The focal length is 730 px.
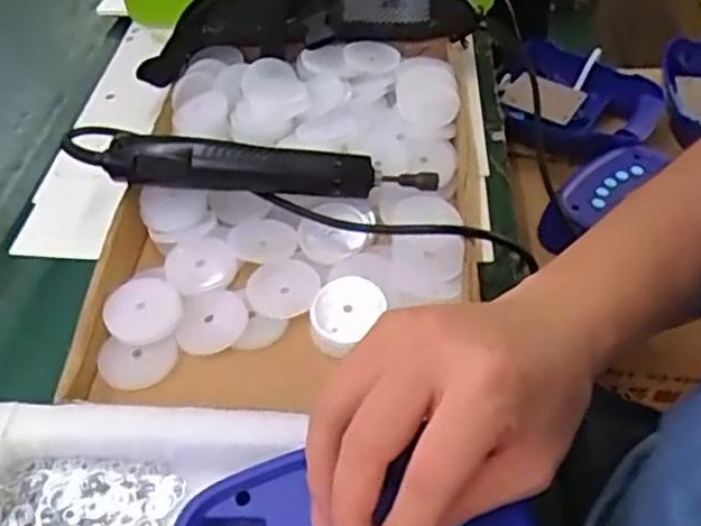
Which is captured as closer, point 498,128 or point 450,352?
point 450,352

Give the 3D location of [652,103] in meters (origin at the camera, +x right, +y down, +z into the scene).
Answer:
(0.331, -0.175, 0.811)

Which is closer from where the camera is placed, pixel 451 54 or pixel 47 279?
pixel 47 279

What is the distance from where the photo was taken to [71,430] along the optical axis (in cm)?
40.6

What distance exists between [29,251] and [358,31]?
340 mm

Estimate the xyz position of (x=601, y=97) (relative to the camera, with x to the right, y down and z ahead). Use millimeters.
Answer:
(286, -190, 839)

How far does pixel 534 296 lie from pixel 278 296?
0.704 ft

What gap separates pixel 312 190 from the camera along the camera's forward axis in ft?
1.803

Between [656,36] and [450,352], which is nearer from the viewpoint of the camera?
[450,352]

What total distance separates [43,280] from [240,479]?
275mm

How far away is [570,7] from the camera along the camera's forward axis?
215.5 cm

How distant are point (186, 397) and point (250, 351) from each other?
5.1cm

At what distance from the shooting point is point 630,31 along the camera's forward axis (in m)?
1.632

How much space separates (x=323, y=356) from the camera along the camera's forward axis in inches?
18.68

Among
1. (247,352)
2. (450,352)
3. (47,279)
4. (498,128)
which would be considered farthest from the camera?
(498,128)

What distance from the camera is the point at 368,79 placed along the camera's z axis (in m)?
0.647

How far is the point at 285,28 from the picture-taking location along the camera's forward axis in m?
0.670

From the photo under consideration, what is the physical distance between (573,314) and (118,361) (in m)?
0.298

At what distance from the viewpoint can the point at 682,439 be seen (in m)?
0.341

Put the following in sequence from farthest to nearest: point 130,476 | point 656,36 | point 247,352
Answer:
point 656,36 → point 247,352 → point 130,476

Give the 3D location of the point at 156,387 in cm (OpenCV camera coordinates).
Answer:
(-12.4, 8.0, 46.9)

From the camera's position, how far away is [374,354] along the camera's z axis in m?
0.314

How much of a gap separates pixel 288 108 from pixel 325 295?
0.200m
